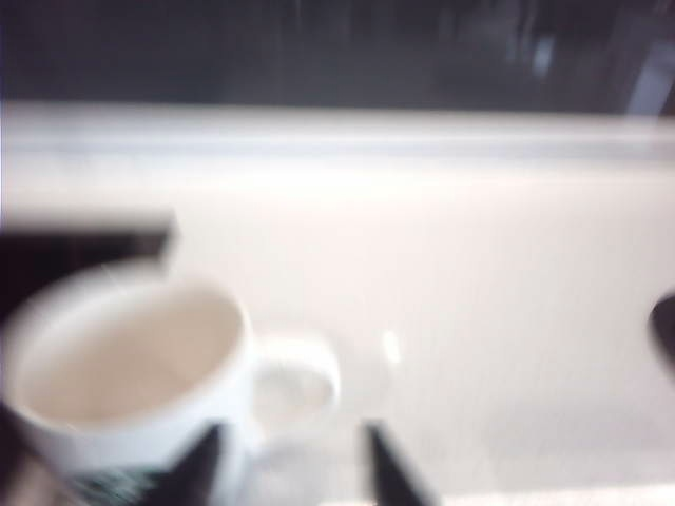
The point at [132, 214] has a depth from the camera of 0.424 metres.
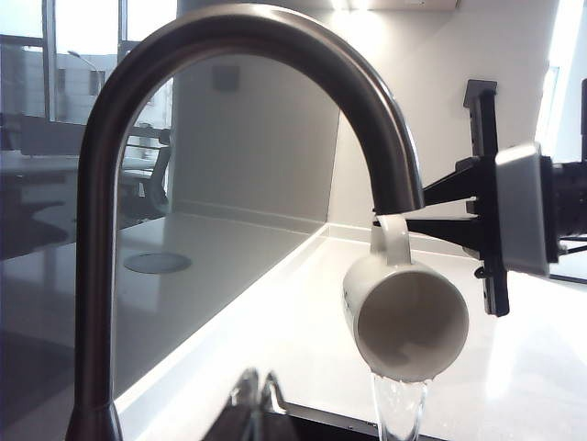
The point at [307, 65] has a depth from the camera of 0.198 metres.
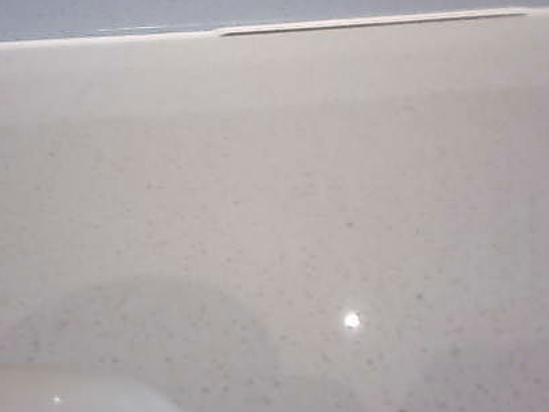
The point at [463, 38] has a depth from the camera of 0.381 metres.
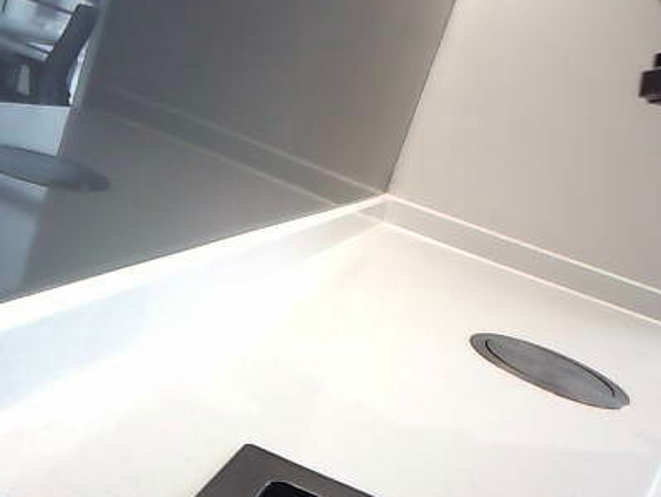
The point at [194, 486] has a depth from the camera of 0.365 metres.
